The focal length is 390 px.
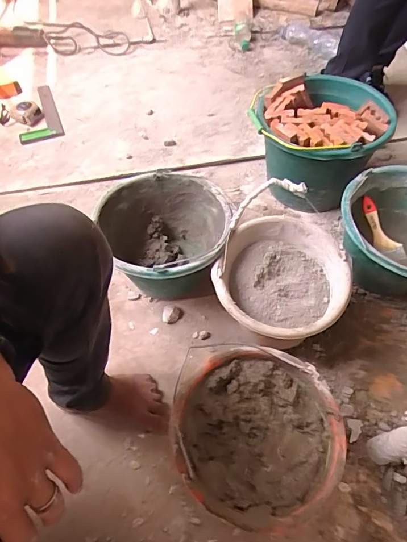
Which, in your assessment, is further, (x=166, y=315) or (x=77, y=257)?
(x=166, y=315)

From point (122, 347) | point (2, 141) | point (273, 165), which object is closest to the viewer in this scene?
point (122, 347)

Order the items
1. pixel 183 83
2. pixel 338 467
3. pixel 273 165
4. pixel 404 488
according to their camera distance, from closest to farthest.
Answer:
pixel 338 467 → pixel 404 488 → pixel 273 165 → pixel 183 83

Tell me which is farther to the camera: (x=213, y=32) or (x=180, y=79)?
(x=213, y=32)

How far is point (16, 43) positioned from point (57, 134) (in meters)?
0.600

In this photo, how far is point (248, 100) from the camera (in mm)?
1318

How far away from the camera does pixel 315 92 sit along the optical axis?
1.008 metres

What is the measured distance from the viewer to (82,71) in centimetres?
144.2

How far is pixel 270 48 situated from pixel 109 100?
71.6 cm

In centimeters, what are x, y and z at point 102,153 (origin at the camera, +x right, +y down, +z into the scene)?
(-29.7, -34.7, 113.6)

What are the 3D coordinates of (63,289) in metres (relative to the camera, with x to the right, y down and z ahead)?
(-0.133, 0.018, 0.367)

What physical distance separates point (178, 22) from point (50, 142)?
86.9 centimetres

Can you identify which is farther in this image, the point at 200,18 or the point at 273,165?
the point at 200,18

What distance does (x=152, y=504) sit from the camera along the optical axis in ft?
2.071

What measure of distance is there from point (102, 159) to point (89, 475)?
824mm

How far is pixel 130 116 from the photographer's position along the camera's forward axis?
1.240m

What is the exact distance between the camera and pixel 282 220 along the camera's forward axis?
30.49 inches

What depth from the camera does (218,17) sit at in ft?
5.371

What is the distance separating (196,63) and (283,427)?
1.345 metres

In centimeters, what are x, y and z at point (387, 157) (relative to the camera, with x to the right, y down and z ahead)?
(54.9, -34.0, 115.2)

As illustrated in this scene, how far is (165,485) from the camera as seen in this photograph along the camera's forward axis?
64.8 centimetres

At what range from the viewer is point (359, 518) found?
0.623 meters

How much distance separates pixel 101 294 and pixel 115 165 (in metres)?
0.782
